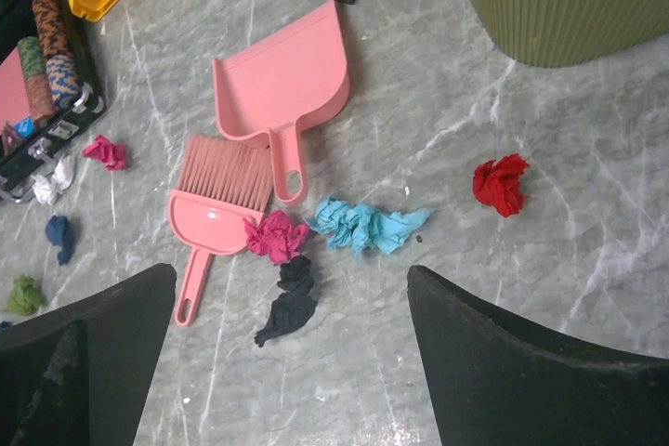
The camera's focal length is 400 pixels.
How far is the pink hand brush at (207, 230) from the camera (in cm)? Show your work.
Actual span ≈ 19.3 cm
Endpoints: (176, 323), (238, 143)
Apparent span = √((238 − 176)² + (323 − 143)²) = 190 px
Depth = focal length × actual span / apparent span = 400 × 19.3 / 190 = 40.6 cm
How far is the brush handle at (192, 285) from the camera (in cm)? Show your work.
Actual span ≈ 8.1 cm
Endpoints: (181, 326), (202, 250)
Apparent span = √((202 − 181)² + (326 − 250)²) = 79 px
Depth = focal length × actual span / apparent span = 400 × 8.1 / 79 = 41.0 cm
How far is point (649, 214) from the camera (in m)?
0.26
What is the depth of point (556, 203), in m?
0.29
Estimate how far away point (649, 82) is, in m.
0.28
